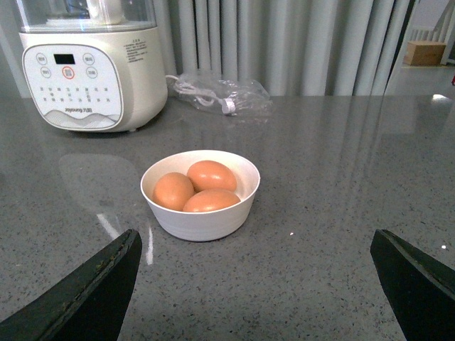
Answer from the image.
In the left-right direction, the white kitchen appliance is displaced from the claw by twenty-one centimetres to the left.
To be level with the top egg at pixel (207, 174), the gripper must still advance eighteen centimetres.
The left-right offset of the top egg at pixel (207, 174) with respect to the end effector is three centimetres to the left.
Measured against the claw, the white bowl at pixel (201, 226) lies left.
